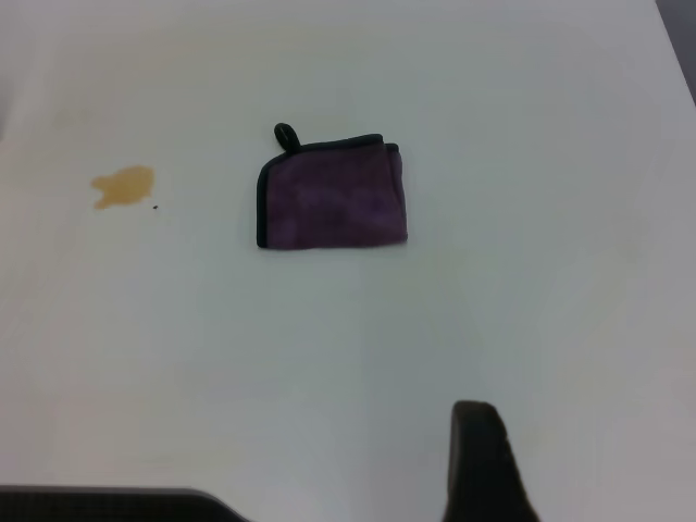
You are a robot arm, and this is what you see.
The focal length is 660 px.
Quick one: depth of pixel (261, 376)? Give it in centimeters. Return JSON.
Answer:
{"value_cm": 49.7}
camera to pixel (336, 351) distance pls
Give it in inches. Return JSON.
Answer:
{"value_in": 20.0}
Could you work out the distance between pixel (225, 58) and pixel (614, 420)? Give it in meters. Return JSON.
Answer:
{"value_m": 0.501}
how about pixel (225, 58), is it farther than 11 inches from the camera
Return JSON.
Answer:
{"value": true}
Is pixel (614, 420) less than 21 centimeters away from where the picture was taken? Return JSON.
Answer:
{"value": false}
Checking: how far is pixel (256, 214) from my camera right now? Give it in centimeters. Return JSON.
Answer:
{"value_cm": 57.8}
